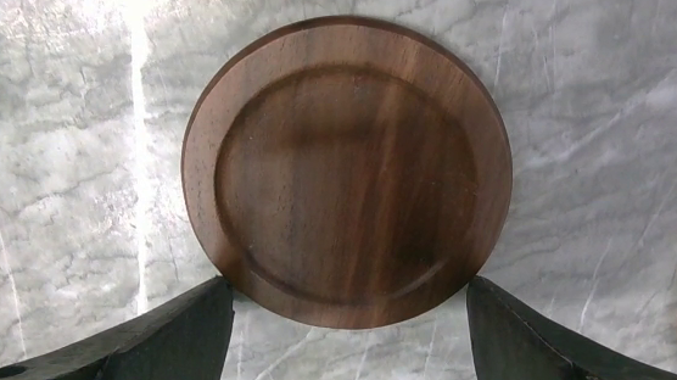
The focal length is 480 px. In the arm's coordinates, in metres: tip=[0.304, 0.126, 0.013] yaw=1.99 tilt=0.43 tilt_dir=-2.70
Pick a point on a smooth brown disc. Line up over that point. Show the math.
Smooth brown disc: pixel (347, 162)
Going straight down, the gripper lands at: (348, 287)
Offset right in the image ≈ 0.001 m
Offset up in the image ≈ 0.042 m
Image right, in the arm's axes = (cos(yaw), sin(yaw)) = (cos(1.99), sin(1.99)) = (-0.407, 0.913)
Image up, in the arm's axes = (-sin(yaw), cos(yaw)) = (-0.913, -0.407)
Move = offset right × image right + offset up × image up = 0.001 × (-0.407, 0.913) + 0.042 × (-0.913, -0.407) = (-0.039, -0.016) m
Target = tip + move = (0.304, 0.126) + (-0.039, -0.016) = (0.265, 0.110) m
Length of the move = √((-0.039)² + (-0.016)²) = 0.042 m
Already lined up (within 0.02 m)? 0.042 ≥ 0.02, so no
